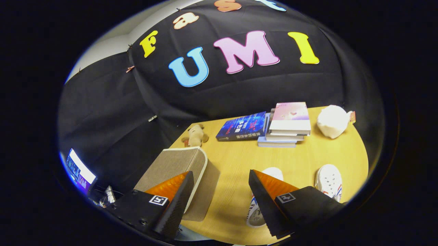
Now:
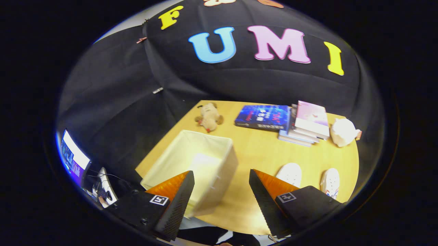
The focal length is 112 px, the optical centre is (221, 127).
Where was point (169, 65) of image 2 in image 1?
[158, 93]
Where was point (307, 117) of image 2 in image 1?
[284, 117]
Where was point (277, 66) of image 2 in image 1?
[249, 75]
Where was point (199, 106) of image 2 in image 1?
[189, 129]
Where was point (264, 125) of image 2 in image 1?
[242, 136]
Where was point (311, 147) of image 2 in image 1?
[296, 146]
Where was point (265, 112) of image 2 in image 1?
[243, 123]
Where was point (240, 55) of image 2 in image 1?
[213, 74]
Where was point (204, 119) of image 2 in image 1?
[189, 139]
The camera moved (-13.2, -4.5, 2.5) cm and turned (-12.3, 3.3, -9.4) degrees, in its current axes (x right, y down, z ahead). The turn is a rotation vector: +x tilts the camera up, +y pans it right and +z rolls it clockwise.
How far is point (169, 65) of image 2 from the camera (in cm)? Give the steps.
In image 1: (158, 93)
Lens distortion: too large to triangulate
Estimated depth: about 79.7 cm
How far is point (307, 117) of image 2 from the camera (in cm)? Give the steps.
In image 1: (284, 117)
Lens distortion: too large to triangulate
Estimated depth: about 39.2 cm
